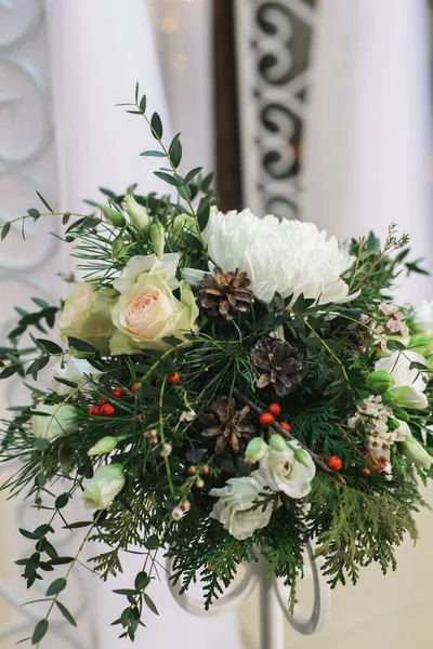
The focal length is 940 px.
How far away does the pine cone at pixel (277,365) sit from the point where this was shot?
About 71cm
Looking at this picture, how long is the flower bud at pixel (104,487)?
About 4cm
What's the 3D distance the pine cone at pixel (277,365) to the flower bud at pixel (104,487)?
About 16cm
I'm wondering whether the pine cone at pixel (277,365) is less wide than 9.1cm. True or false?
True
